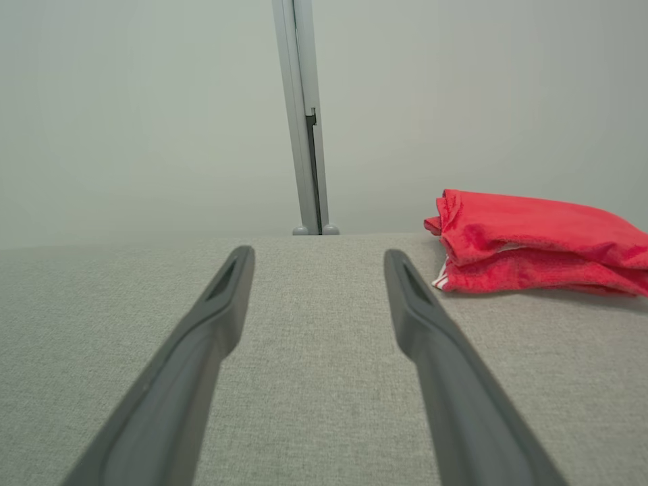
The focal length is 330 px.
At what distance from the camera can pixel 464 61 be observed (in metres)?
0.585

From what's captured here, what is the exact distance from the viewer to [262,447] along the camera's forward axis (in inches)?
8.09

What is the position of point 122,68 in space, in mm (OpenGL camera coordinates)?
(-419, 363, -667)

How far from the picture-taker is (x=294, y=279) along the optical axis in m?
0.363

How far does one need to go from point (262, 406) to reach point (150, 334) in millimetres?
139

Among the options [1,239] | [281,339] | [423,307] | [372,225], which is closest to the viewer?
[423,307]

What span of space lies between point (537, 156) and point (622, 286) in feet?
1.495

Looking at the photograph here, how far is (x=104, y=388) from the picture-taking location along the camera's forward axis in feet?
0.823

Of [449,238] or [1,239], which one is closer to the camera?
[449,238]

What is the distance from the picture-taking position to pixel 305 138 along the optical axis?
69.3 cm

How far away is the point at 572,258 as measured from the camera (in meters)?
0.296

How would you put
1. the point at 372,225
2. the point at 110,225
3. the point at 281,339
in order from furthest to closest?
1. the point at 110,225
2. the point at 372,225
3. the point at 281,339

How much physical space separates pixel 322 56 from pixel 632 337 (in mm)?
608

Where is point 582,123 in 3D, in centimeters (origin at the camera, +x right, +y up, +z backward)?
(48.5, 22.4, -60.7)

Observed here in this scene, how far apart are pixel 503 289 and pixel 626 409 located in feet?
0.411

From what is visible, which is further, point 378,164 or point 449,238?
point 378,164

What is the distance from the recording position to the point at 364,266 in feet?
1.242

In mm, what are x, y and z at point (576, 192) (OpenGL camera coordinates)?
(517, 105, -668)

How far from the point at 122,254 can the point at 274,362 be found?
1.099ft

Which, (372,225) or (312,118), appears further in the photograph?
(372,225)

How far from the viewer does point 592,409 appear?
0.211 metres

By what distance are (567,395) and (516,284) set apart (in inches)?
4.36

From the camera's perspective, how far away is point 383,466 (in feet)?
0.629
